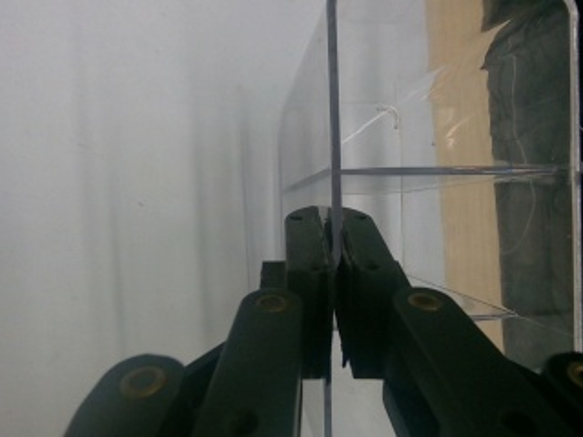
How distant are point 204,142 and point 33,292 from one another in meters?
0.10

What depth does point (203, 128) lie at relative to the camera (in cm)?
19.3

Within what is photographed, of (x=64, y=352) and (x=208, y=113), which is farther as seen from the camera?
(x=208, y=113)

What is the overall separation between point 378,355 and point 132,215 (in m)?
0.13

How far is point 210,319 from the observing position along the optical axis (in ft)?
0.63

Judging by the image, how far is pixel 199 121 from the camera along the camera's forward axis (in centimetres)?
19.2

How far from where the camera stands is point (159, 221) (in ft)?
0.60

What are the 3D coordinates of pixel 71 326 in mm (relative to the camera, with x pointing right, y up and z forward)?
(-91, -45, 164)

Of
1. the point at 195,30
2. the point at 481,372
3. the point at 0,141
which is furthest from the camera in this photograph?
the point at 195,30

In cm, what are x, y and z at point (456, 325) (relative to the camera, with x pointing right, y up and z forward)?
(2.7, -1.8, 6.6)

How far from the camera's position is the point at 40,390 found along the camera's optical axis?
0.518 feet

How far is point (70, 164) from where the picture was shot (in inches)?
6.49

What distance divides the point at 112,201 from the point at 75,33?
0.07m

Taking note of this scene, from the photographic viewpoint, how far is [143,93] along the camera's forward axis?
18.0 centimetres

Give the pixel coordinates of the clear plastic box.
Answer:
[454, 137]

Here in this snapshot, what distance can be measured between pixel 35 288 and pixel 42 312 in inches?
0.40

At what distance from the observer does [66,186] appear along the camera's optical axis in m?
0.16

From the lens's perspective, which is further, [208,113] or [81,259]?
[208,113]
